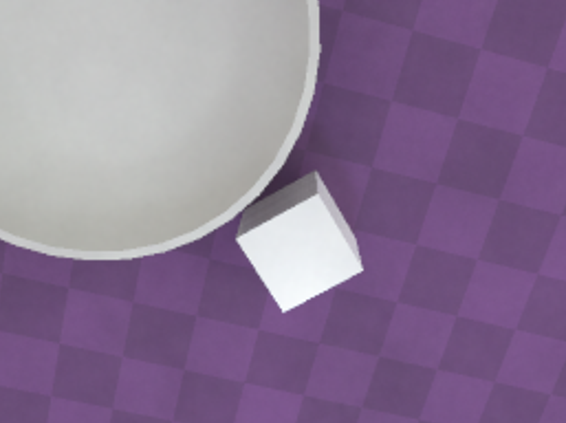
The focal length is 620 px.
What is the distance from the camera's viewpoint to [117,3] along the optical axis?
20.6 centimetres

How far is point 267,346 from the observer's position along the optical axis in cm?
24.9

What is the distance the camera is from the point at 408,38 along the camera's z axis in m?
0.21

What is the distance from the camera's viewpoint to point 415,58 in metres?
0.21

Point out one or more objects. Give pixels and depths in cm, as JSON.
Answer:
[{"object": "bowl", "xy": [73, 5], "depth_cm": 20.7}, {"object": "block", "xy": [298, 241], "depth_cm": 20.2}]

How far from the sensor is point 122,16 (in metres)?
0.21

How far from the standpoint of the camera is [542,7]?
0.675 feet
